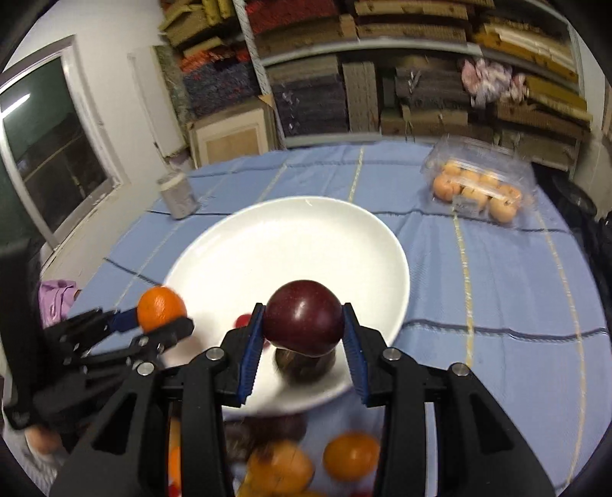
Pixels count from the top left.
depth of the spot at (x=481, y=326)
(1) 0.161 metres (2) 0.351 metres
(1)
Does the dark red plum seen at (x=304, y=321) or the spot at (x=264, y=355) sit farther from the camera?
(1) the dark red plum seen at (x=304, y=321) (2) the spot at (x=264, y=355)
(2)
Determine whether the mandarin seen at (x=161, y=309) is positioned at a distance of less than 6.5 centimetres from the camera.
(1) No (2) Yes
(1)
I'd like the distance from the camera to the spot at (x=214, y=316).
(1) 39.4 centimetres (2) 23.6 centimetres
(2)
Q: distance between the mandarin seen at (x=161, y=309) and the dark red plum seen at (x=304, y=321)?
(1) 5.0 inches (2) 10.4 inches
(1)
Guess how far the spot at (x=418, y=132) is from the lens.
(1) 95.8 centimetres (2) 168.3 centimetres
(1)
